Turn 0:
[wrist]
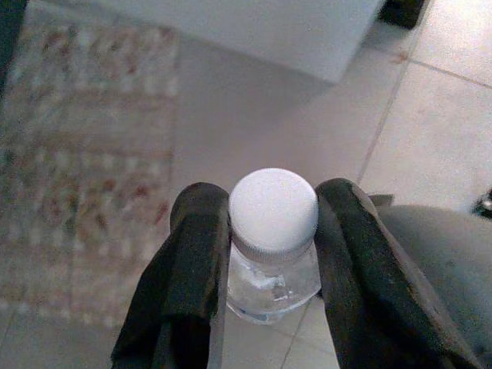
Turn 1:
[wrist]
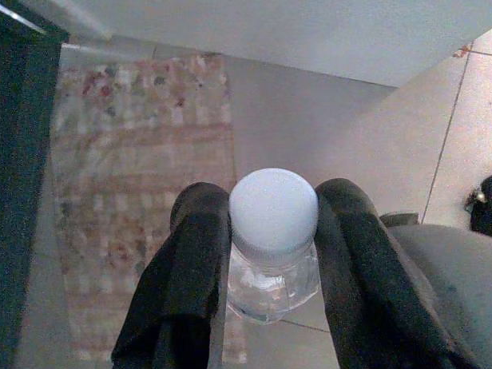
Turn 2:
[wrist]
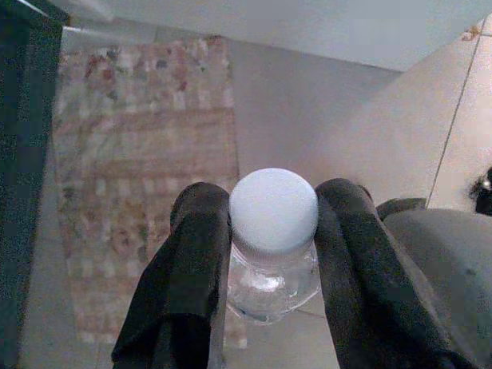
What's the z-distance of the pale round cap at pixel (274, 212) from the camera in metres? 0.091
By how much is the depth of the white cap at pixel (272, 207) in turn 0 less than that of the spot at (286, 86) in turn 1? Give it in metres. 0.520
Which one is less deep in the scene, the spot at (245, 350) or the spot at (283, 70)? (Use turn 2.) spot at (283, 70)
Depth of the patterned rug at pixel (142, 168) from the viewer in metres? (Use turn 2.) 0.667
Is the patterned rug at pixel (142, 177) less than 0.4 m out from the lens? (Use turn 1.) No.
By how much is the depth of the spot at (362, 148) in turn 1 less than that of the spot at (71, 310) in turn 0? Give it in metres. 0.109
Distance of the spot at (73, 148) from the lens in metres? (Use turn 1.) 0.679
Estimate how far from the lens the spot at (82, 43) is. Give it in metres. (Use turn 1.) 0.649
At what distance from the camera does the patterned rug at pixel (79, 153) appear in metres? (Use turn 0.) 0.688
